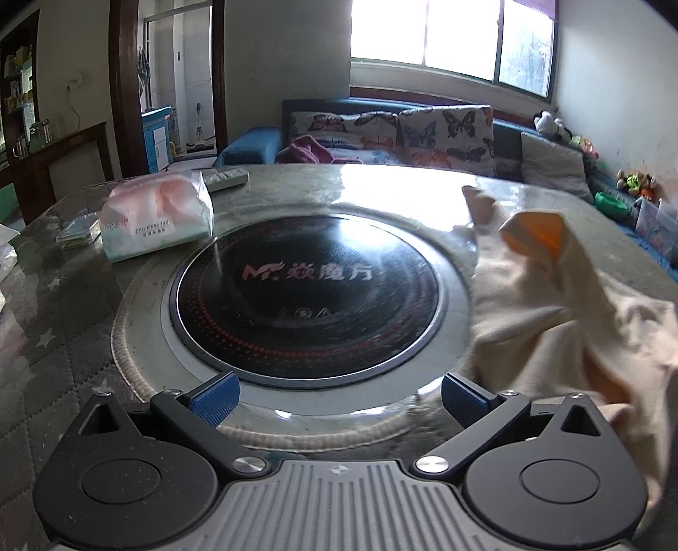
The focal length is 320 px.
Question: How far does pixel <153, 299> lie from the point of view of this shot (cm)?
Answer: 23.5 cm

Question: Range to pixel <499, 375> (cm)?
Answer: 16.9 cm

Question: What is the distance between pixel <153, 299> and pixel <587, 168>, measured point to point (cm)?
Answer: 271.4 cm

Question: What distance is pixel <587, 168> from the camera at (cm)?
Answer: 169.9 cm

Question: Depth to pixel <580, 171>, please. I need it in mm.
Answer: 1642 mm

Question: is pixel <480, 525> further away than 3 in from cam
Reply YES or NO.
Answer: NO

